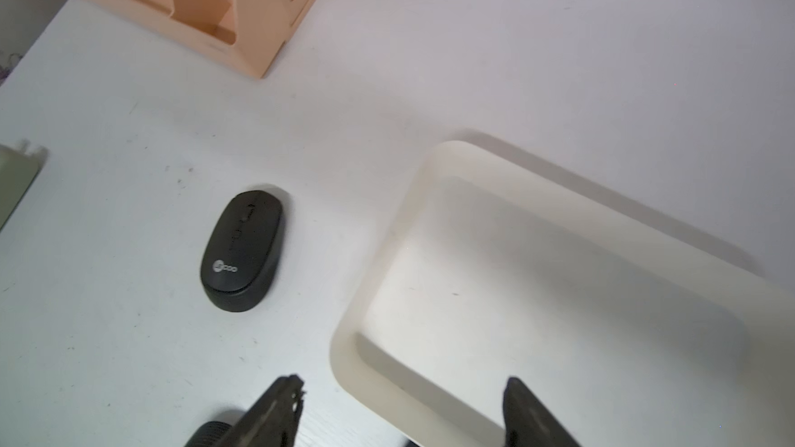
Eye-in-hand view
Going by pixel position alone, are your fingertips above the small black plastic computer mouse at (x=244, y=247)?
No

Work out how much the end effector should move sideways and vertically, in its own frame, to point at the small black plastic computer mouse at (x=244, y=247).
Left: 12.2 centimetres and down: 4.0 centimetres

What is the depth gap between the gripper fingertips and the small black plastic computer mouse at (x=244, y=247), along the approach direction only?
14.7 centimetres

